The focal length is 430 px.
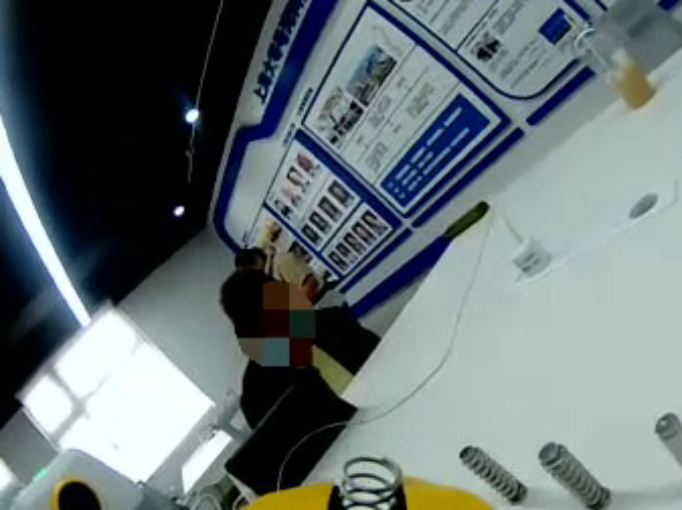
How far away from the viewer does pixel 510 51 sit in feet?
6.267

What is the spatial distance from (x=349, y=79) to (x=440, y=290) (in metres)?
2.146

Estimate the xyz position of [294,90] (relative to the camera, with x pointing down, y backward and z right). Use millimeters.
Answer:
(-1219, -2970, -354)

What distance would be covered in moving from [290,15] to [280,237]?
92.95 inches

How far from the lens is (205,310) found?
487.3 centimetres

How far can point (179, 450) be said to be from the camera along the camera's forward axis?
158.24 inches

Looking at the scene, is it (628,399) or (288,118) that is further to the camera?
(288,118)

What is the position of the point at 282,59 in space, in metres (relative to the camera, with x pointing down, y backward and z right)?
(-1.418, -2.844, -0.440)

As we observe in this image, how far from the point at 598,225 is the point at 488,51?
1908 mm

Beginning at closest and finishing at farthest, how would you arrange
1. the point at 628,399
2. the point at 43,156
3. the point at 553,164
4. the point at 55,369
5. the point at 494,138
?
the point at 628,399
the point at 553,164
the point at 494,138
the point at 43,156
the point at 55,369

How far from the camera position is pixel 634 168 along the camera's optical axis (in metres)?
0.469

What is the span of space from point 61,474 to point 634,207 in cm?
55.1

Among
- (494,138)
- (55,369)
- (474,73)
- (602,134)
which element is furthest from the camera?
(55,369)

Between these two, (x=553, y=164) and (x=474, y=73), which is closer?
(x=553, y=164)

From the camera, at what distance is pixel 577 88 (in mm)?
1815

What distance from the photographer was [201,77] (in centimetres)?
327.3

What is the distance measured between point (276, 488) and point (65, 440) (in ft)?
14.591

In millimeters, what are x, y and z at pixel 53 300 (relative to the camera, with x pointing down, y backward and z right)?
(407, -3590, -2927)

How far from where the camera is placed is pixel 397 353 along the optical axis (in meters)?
0.791

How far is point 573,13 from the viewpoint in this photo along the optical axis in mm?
1569

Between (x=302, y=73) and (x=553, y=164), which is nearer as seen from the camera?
(x=553, y=164)

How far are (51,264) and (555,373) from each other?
346.2cm

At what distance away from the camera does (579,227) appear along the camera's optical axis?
1.638ft
